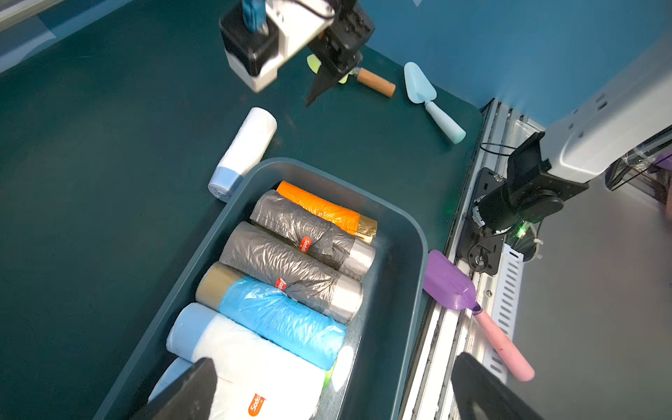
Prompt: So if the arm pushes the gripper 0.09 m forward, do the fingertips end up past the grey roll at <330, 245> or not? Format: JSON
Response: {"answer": false}

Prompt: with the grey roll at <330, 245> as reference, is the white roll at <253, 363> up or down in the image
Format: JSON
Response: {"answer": "down"}

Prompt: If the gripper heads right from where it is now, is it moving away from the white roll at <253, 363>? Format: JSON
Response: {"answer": true}

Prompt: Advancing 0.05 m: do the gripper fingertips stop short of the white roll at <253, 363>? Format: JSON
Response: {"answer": true}

